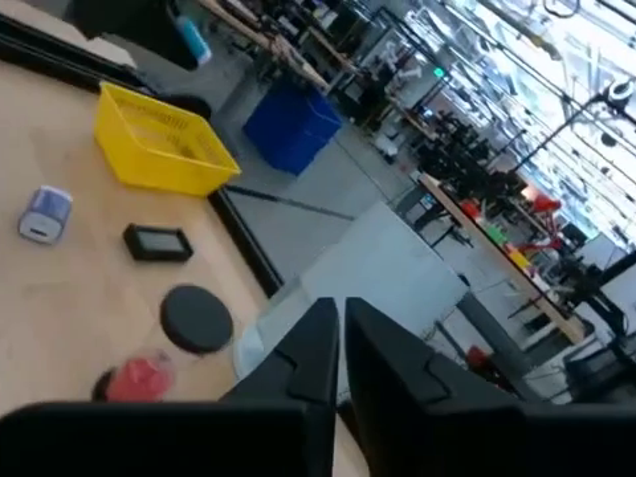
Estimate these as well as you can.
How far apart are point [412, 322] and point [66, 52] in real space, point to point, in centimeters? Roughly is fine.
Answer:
53 cm.
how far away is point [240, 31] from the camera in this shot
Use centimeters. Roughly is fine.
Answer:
234 cm.
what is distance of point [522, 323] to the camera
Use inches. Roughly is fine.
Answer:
125 in.
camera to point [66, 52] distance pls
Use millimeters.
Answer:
531 mm.
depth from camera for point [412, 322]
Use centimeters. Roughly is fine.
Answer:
33 cm.
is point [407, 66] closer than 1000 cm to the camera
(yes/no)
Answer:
Yes.
